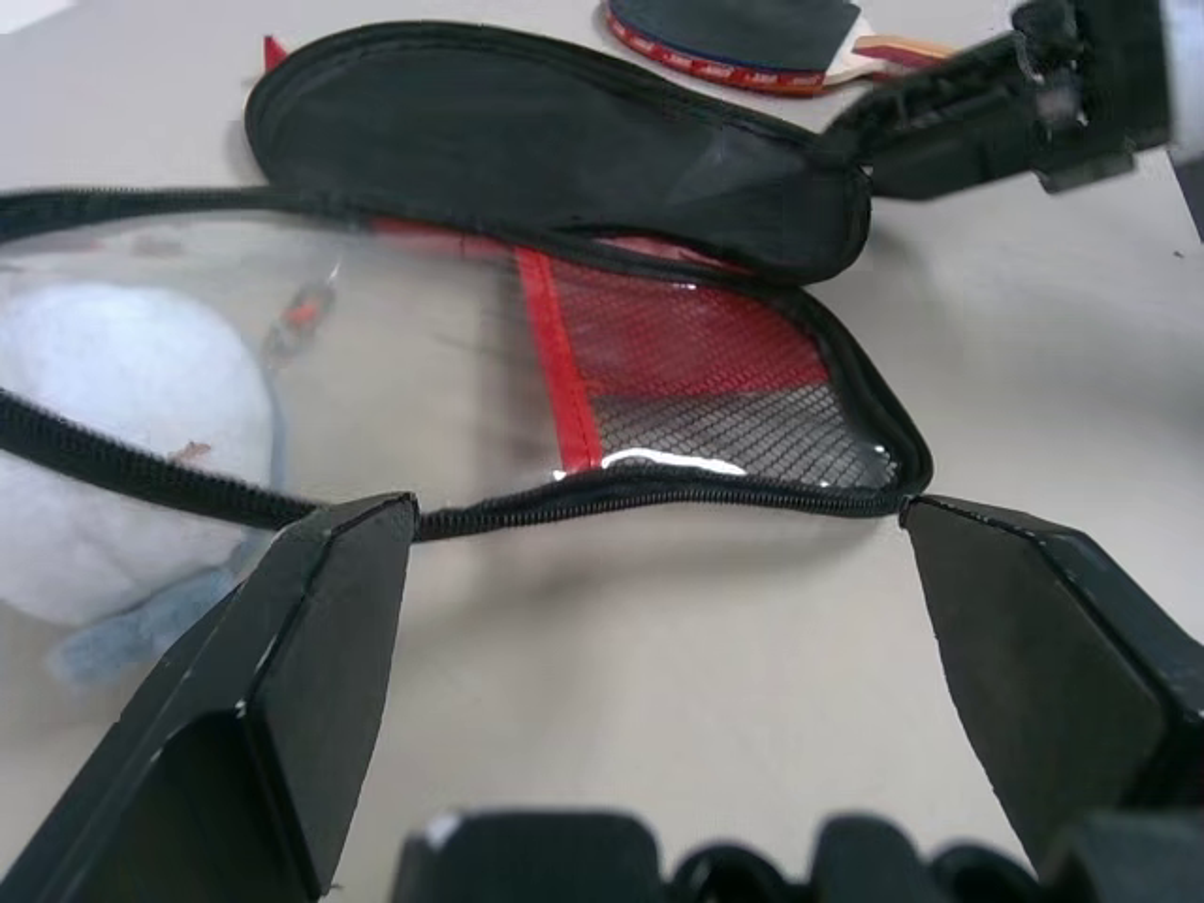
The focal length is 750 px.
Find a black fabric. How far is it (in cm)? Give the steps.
Location: (465, 121)
Opposite edges: (259, 85), (868, 195)
Apparent size = √((868 − 259)² + (195 − 85)²) = 619 px
True size ≈ 26.2 cm
Distance = focal length × true size ÷ apparent size = 750 × 26.2 ÷ 619 = 31.7 cm
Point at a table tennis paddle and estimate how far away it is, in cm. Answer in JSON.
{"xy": [796, 47], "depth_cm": 40.2}
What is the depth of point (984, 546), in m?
0.084
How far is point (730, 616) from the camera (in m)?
0.194
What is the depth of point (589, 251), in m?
0.261
